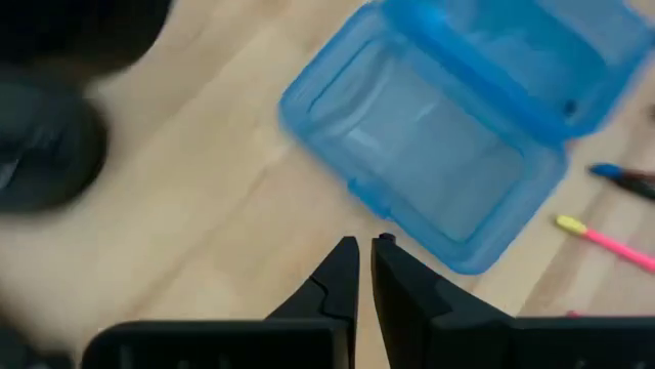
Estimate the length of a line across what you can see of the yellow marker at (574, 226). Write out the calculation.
Physical size ≈ 2.8 cm
Opposite edges: (556, 217), (586, 232)
Apparent size = √((586 − 556)² + (232 − 217)²) = 34 px
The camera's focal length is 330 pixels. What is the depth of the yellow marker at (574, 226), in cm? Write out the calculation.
Depth = focal length × physical size / apparent size = 330 × 2.8 / 34 = 27.2 cm
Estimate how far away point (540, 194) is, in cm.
26.8
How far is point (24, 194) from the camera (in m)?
0.226
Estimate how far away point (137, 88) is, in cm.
27.2
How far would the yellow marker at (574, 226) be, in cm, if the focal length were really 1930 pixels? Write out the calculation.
Depth = focal length × physical size / apparent size = 1930 × 2.8 / 34 = 158.9 cm
